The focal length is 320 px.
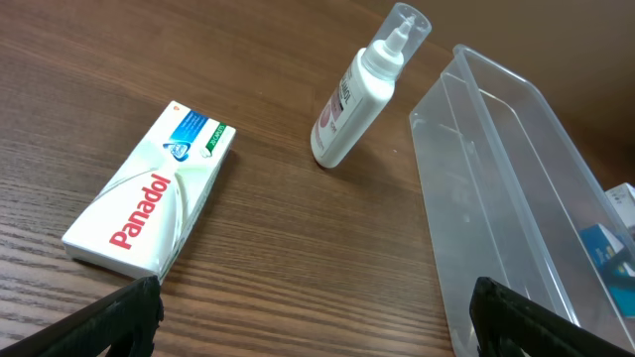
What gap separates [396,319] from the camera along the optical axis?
0.802ft

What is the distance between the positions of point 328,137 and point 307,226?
77mm

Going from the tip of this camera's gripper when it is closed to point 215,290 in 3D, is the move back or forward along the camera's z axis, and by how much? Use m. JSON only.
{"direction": "forward", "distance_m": 0.106}

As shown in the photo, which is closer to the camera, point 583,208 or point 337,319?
point 337,319

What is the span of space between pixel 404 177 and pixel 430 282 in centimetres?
11.3

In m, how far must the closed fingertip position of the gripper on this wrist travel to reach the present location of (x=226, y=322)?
0.12

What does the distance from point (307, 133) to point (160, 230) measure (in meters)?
0.17

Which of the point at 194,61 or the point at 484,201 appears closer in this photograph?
the point at 484,201

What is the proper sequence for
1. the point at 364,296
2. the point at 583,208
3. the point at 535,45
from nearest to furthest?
the point at 364,296 < the point at 583,208 < the point at 535,45

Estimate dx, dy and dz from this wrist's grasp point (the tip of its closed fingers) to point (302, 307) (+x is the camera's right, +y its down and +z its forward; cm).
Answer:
(-1.0, 5.4, 12.3)

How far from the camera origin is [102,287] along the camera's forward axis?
0.18m

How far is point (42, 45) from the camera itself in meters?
0.24

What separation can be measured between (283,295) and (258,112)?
169 millimetres

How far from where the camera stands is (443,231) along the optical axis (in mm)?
298

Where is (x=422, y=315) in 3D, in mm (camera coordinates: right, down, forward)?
(83, 109, 256)

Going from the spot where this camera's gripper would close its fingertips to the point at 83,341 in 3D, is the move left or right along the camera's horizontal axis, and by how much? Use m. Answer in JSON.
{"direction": "left", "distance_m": 0.047}

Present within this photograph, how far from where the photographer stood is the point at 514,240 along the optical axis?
0.738ft

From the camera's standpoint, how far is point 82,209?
193 millimetres

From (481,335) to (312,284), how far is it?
6.09 inches

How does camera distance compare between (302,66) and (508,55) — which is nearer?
(302,66)

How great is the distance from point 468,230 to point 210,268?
0.20 m

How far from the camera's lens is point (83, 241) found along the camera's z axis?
6.54 inches

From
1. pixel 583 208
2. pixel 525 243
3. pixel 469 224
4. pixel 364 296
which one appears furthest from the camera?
pixel 583 208

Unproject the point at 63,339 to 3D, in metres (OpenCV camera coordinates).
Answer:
(-0.048, 0.030, 0.060)

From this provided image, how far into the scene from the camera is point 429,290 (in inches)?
10.79

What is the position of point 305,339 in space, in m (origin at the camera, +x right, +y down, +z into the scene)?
(-0.009, 0.104, 0.208)

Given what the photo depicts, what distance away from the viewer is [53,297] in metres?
0.17
